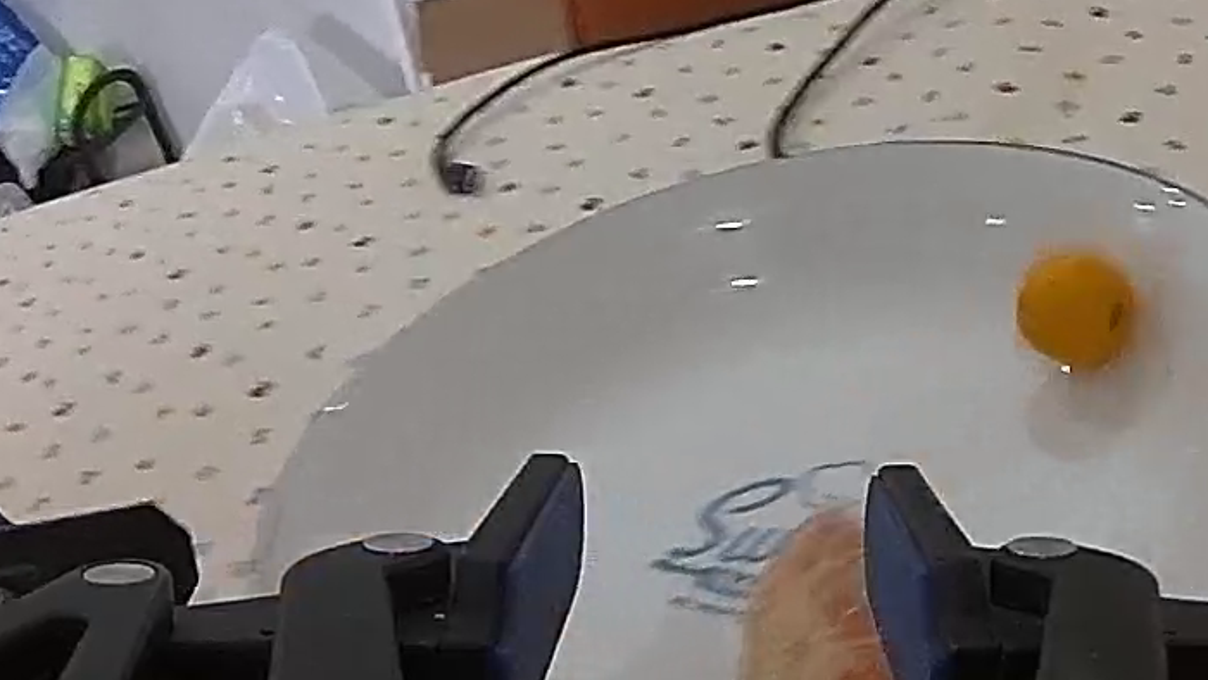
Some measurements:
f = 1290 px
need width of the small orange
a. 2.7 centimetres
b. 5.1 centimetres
a. 2.7 centimetres
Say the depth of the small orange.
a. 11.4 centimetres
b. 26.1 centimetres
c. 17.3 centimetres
b. 26.1 centimetres
